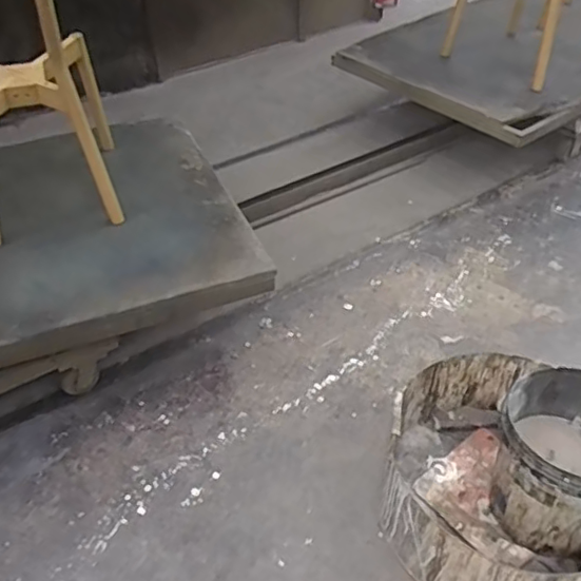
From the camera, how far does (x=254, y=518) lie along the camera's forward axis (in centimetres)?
159.0

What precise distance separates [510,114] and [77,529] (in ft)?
6.60

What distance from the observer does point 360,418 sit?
1800 millimetres

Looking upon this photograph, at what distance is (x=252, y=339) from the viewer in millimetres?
2040

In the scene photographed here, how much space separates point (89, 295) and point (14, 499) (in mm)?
572

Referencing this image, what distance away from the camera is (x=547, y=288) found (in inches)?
86.48

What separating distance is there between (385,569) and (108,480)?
758 millimetres

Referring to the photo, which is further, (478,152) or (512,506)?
(478,152)

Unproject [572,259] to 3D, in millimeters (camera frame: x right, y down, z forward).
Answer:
(1028, -113, 2292)

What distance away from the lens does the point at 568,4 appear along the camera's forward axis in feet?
8.04

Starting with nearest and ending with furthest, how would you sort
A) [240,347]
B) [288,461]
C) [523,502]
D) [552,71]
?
[523,502] < [288,461] < [240,347] < [552,71]

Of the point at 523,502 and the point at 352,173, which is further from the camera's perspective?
the point at 352,173

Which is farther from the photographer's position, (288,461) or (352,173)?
(352,173)

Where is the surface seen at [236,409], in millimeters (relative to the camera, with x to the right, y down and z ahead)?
(-161, 354, 1827)

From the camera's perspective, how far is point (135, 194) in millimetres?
2032

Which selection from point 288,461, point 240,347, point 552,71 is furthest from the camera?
point 552,71

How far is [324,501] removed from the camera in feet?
5.29

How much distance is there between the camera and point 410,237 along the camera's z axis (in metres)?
2.41

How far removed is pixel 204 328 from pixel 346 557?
0.87 m

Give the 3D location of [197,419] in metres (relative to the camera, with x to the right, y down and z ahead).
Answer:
(-0.274, 0.378, 1.801)

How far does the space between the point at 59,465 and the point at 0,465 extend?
6.07 inches

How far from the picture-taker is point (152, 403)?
1.83 m

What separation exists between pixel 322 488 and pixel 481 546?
40.6cm
